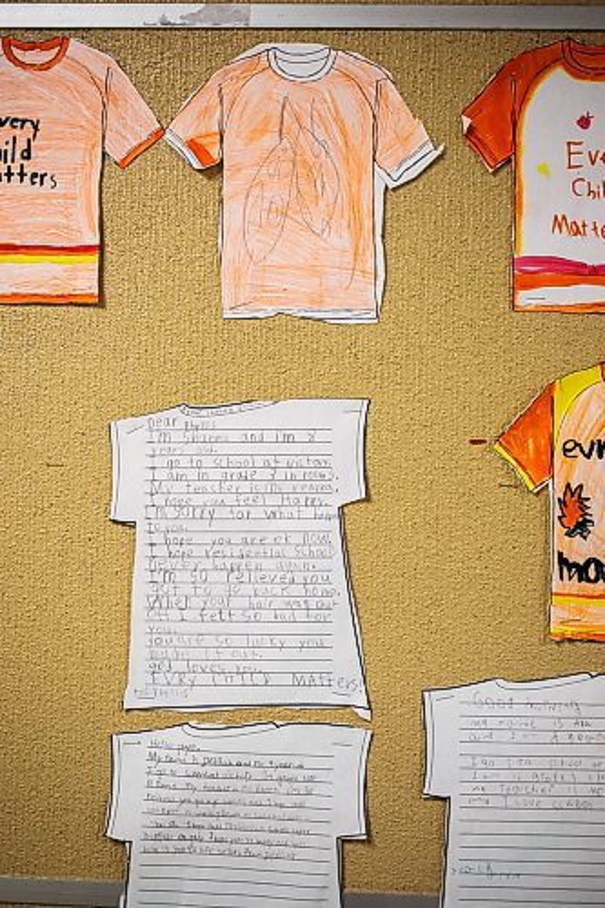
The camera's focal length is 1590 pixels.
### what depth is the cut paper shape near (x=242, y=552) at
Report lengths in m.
1.29

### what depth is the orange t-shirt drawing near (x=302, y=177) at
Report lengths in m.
1.29

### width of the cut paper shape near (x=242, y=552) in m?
0.17

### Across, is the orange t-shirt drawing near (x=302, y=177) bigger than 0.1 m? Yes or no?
yes

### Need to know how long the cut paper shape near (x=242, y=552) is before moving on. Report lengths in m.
0.25

